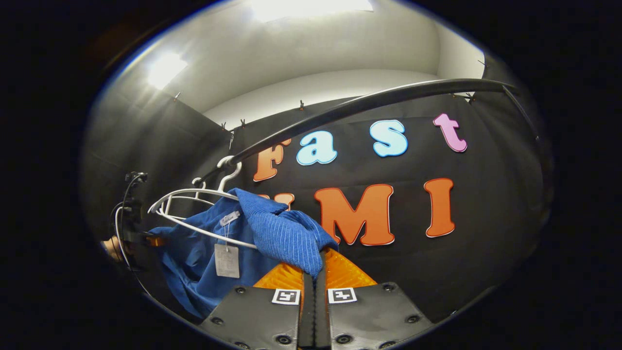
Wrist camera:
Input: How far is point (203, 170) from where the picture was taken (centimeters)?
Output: I'd estimate 98.9cm.
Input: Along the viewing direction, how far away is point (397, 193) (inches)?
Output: I'd estimate 25.5in.
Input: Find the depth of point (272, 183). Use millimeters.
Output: 934mm from the camera.
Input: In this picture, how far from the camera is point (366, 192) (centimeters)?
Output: Looks like 70.5cm.
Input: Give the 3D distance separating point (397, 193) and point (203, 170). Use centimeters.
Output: The distance is about 128.6cm.
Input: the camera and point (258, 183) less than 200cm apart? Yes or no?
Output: yes
